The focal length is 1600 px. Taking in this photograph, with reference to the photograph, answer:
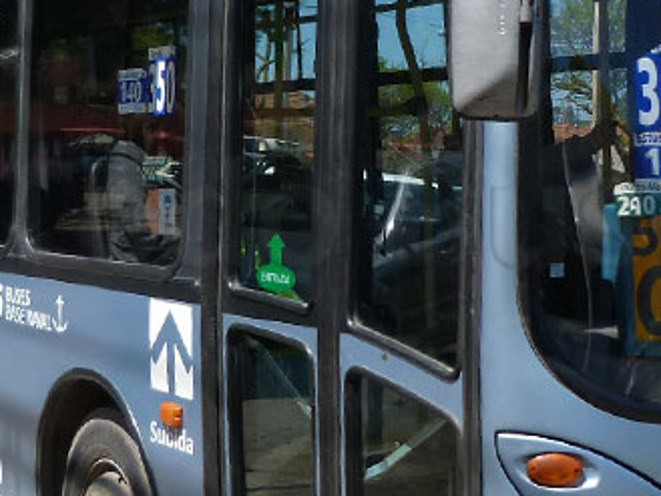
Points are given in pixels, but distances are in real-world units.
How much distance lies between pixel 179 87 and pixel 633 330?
205 cm

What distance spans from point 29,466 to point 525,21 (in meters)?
3.57

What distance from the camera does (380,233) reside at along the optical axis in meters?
4.23

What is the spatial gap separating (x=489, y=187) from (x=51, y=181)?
9.23 ft

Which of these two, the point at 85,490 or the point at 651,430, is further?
the point at 85,490

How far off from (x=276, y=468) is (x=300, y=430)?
21 centimetres

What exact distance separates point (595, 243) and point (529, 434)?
48cm

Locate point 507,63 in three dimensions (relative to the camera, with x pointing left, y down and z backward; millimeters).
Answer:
(-387, -405, -3482)

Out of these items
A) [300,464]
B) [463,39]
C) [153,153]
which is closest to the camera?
[463,39]

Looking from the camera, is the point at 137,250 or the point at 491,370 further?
the point at 137,250

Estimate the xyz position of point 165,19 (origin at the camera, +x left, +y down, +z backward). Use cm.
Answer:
(55, -76, -537)

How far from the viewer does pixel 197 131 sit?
5.11 meters

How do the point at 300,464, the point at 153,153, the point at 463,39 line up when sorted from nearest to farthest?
the point at 463,39 < the point at 300,464 < the point at 153,153

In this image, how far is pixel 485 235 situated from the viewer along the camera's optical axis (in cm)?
379

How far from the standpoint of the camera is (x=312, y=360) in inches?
177

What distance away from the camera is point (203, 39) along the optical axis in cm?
509

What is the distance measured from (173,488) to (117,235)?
954 mm

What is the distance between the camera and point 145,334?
543 cm

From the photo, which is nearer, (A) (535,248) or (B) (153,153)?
(A) (535,248)

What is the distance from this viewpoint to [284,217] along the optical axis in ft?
15.3

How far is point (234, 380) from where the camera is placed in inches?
194

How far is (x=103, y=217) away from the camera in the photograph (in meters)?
5.80

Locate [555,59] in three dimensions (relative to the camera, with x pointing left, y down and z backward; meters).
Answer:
(-0.53, -0.45, -3.78)
